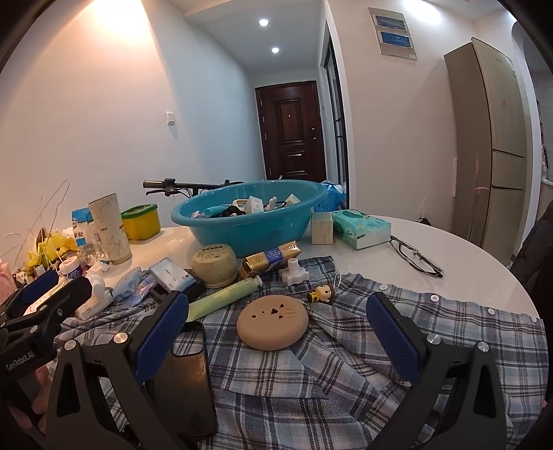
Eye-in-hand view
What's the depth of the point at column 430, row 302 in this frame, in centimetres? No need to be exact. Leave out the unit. 21
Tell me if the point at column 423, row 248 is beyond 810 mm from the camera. No.
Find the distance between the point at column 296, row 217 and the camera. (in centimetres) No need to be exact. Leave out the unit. 37
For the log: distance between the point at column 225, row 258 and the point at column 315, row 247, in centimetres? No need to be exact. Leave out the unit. 18
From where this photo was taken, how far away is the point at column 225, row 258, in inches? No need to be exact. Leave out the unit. 12
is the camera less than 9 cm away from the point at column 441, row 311 No.
